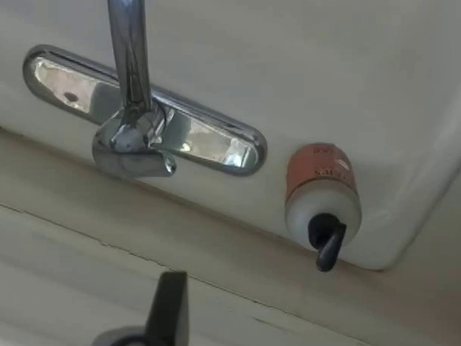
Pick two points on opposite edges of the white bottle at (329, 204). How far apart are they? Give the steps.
True size ≈ 6.3 cm
Endpoints: (285, 214), (359, 199)
Size in the image = sqrt((359 - 285)^2 + (214 - 199)^2) = 76 px
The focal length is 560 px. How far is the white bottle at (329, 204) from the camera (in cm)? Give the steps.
Depth = focal length * true size / size in the image = 560 * 6.3 / 76 = 46.4 cm
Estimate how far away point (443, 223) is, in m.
0.599
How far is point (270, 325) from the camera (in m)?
0.568
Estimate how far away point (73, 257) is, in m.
0.535
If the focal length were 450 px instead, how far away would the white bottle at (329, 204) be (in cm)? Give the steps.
Depth = focal length * true size / size in the image = 450 * 6.3 / 76 = 37.3 cm
